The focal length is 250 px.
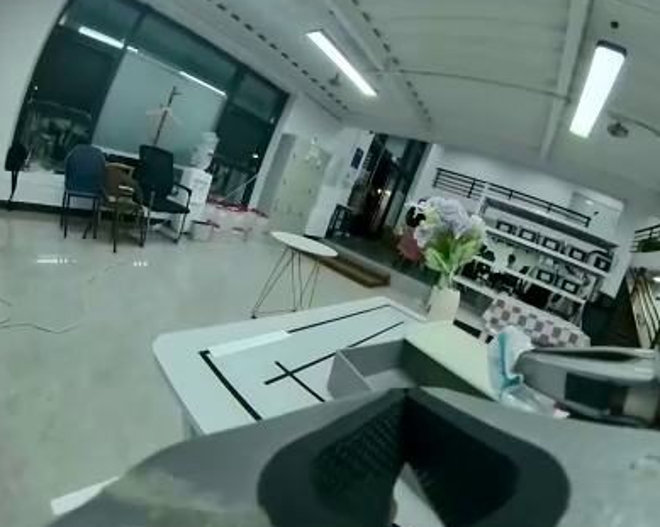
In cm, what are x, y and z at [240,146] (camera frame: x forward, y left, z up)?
(359.6, 136.5, 167.8)

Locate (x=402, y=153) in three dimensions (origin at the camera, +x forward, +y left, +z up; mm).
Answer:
(4086, -1204, 1934)

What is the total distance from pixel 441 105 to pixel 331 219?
250.8 cm

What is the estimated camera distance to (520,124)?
2184mm

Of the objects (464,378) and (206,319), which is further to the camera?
(206,319)

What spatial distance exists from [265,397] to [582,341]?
80.08 inches

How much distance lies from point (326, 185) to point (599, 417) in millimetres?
4293

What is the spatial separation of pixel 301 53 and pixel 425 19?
1882 millimetres

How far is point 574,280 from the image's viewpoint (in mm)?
2138

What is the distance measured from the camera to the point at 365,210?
4.48m

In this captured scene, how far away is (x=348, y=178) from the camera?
4.27 meters

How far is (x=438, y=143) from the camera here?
323.0 cm

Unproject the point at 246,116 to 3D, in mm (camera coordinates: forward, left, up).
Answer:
(3491, 1294, 2120)

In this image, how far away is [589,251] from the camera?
76.89 inches

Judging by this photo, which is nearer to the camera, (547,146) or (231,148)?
(547,146)

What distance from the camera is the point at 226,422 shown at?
8.30 inches

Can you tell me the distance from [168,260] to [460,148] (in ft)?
12.19

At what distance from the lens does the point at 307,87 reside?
354.9 cm

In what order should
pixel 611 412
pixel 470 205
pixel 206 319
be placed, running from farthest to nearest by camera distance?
pixel 470 205
pixel 206 319
pixel 611 412

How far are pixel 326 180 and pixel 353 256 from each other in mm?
1351

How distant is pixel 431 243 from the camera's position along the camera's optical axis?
0.46 metres

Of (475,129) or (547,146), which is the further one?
(475,129)

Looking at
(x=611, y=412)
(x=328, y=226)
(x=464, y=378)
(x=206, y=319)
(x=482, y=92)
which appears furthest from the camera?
(x=328, y=226)
